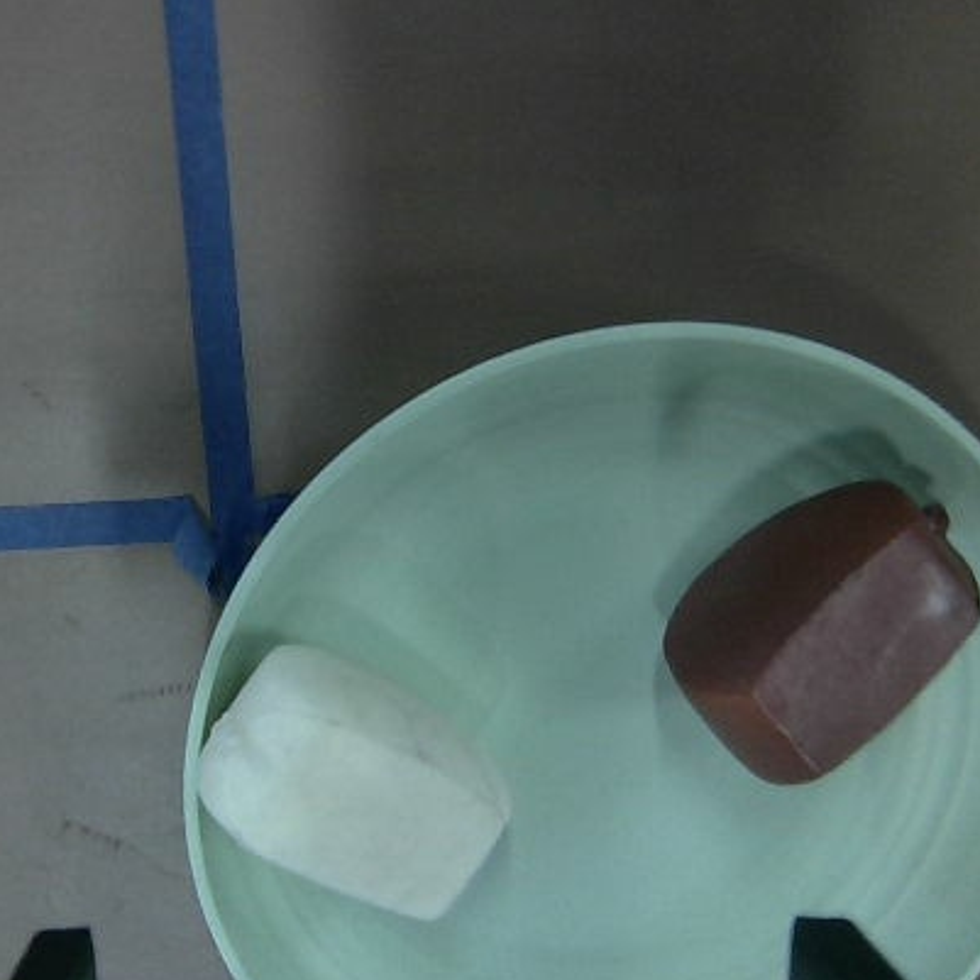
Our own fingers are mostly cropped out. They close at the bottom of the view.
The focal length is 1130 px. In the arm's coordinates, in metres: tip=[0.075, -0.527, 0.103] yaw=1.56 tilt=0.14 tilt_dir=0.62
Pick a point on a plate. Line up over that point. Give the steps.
Plate: pixel (494, 553)
Spot straight below the gripper: (386, 776)
Error right in the image ≈ 0.029 m
Error up in the image ≈ 0.034 m
Image right, in the arm's axes = (cos(yaw), sin(yaw)) = (cos(1.56), sin(1.56)) = (0.011, 1.000)
Image up, in the arm's axes = (-sin(yaw), cos(yaw)) = (-1.000, 0.011)
Move = error right × image right + error up × image up = 0.029 × (0.011, 1.000) + 0.034 × (-1.000, 0.011) = (-0.034, 0.029) m
Target = tip + move = (0.075, -0.527) + (-0.034, 0.029) = (0.041, -0.498) m
Distance to move = √((-0.034)² + 0.029²) = 0.045 m
Lined up before the move (within 0.02 m)? 0.045 ≥ 0.02, so no
